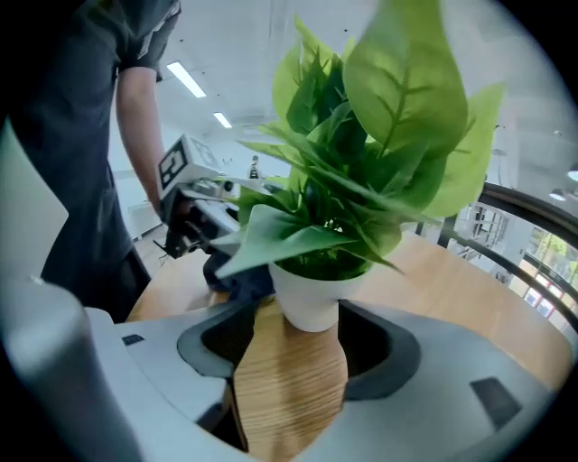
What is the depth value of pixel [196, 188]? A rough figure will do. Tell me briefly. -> The camera is 0.15 m from pixel [196, 188].
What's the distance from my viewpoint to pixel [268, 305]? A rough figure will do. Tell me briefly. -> The depth is 0.20 m.
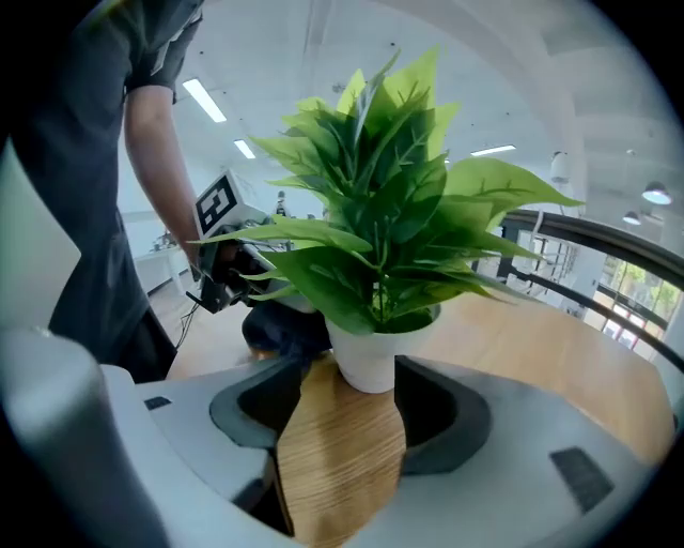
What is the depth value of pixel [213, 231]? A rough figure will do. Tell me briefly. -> The camera is 0.14 m from pixel [213, 231].
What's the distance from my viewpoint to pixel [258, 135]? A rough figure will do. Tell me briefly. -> The depth is 3.03 m.
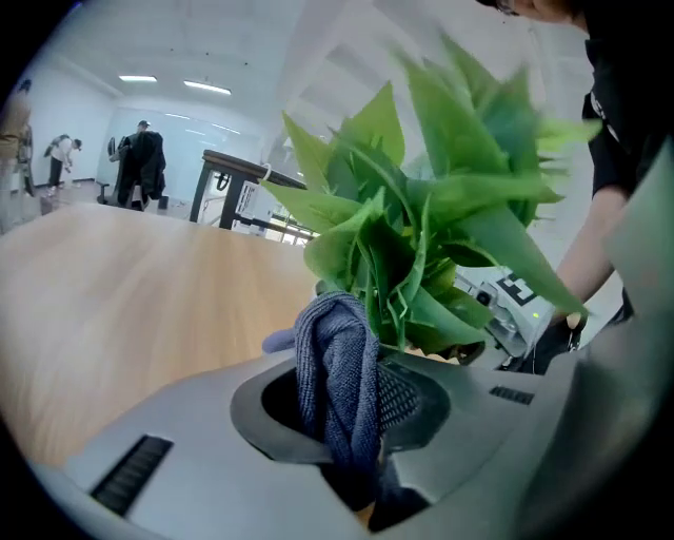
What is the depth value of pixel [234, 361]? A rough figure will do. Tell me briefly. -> The camera is 0.14 m from pixel [234, 361].
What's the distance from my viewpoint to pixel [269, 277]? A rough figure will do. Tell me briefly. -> The depth is 0.33 m.
